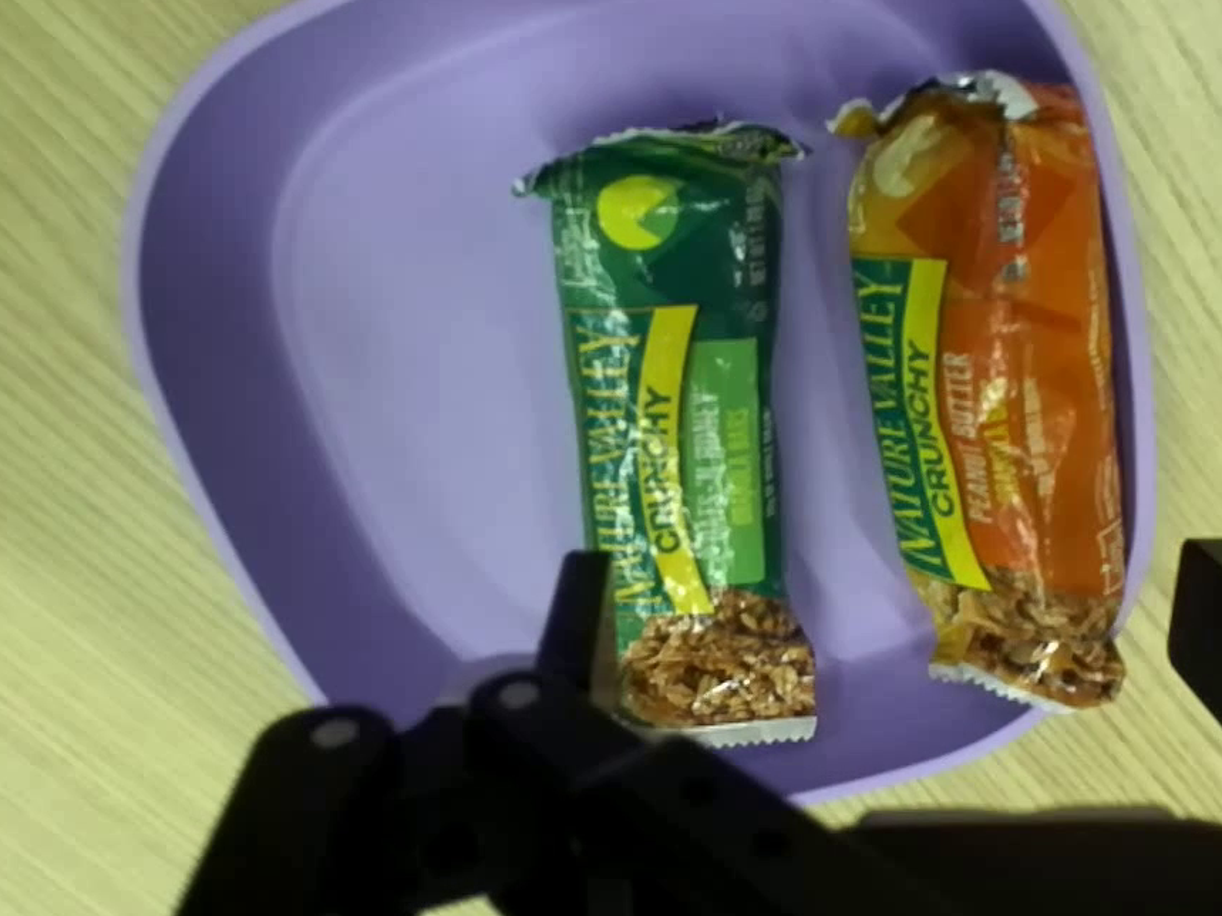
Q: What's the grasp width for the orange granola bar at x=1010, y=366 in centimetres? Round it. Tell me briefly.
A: Best guess: 4 centimeters.
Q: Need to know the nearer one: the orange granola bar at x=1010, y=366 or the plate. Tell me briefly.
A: The orange granola bar.
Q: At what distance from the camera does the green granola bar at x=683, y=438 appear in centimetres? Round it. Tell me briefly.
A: Roughly 20 centimeters from the viewpoint.
